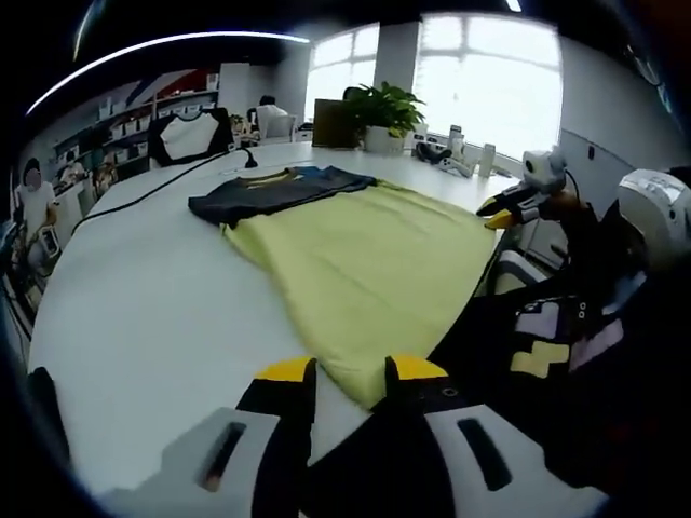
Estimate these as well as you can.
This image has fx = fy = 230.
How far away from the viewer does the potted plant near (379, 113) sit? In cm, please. 87.4 cm.
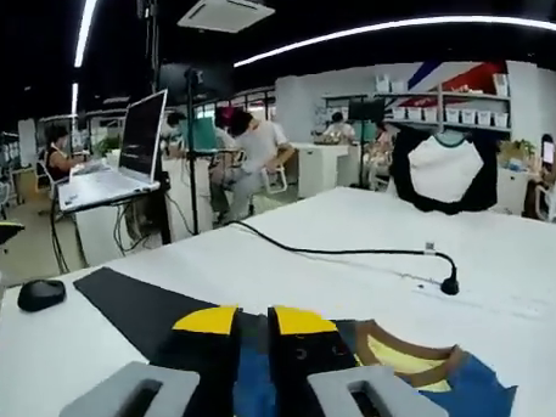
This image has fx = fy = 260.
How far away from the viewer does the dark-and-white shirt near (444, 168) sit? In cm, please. 85.0 cm.
